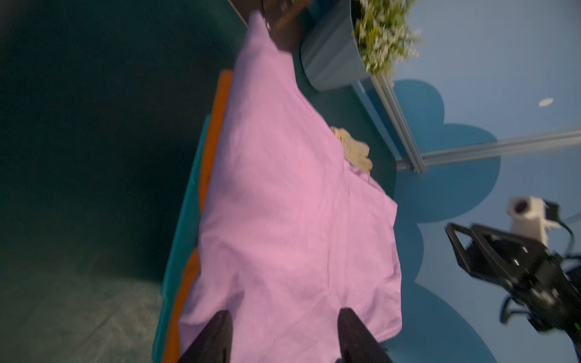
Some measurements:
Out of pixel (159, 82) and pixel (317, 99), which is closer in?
Pixel (159, 82).
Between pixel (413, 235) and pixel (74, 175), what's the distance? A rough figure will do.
Around 91 centimetres.
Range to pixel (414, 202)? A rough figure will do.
Around 80 centimetres.
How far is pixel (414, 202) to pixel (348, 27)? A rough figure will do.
Around 69 centimetres.
